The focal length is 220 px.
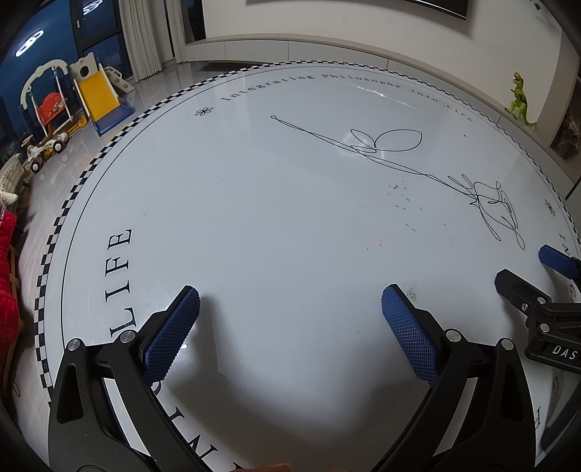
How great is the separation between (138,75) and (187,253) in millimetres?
3539

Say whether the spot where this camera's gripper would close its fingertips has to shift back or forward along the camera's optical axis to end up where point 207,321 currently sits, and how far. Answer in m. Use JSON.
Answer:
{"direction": "back", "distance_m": 0.026}

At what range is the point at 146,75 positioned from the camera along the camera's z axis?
2080mm

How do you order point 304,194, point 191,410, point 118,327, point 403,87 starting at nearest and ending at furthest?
point 191,410, point 118,327, point 304,194, point 403,87

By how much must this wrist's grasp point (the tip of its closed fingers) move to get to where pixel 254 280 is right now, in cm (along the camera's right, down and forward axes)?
(-2.1, -0.8, -1.2)

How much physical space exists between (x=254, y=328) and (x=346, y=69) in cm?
47.1

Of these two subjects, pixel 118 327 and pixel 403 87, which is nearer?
pixel 118 327

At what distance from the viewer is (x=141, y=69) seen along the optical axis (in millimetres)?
1951

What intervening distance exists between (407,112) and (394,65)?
956mm

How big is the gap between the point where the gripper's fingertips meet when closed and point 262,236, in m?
0.036

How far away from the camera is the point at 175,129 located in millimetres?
217

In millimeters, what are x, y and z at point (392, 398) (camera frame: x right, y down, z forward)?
(50, 83, 80)

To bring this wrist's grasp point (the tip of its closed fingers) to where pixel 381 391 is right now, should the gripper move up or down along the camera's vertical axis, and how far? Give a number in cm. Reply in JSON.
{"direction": "down", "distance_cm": 4.4}

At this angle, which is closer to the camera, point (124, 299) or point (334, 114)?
point (124, 299)

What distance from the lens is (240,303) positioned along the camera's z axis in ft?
0.365

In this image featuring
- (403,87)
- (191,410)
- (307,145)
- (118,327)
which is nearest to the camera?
(191,410)

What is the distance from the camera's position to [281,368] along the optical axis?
0.092 m

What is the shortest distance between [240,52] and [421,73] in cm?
130.3

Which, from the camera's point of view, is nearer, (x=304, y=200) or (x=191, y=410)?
(x=191, y=410)

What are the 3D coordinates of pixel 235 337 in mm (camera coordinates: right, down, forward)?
(-28, 53, 101)

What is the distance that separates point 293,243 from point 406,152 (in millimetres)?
152

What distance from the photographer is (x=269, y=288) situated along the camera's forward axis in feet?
0.382

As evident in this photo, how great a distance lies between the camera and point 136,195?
15.7 cm

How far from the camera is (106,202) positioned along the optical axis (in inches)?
6.09

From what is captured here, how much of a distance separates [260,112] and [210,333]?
0.756 ft

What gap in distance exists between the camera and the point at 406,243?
13.2 centimetres

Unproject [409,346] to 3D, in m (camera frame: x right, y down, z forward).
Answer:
(0.048, 0.047, 0.074)
